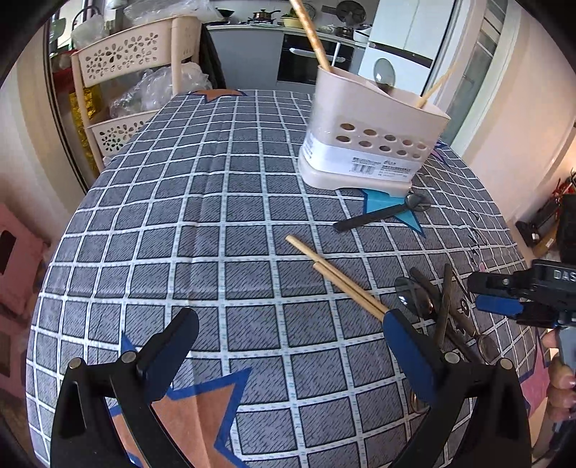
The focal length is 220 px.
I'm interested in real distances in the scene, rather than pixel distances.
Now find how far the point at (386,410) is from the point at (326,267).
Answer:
13.0 centimeters.
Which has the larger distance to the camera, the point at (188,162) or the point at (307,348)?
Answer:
The point at (188,162).
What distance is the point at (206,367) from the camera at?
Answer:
12.8 centimeters.
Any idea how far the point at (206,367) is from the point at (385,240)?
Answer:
20.2 centimeters.
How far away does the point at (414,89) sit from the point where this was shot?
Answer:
67.0 centimeters.
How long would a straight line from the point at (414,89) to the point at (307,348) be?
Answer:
105.5 centimeters.
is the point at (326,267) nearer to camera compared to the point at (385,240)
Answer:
Yes.
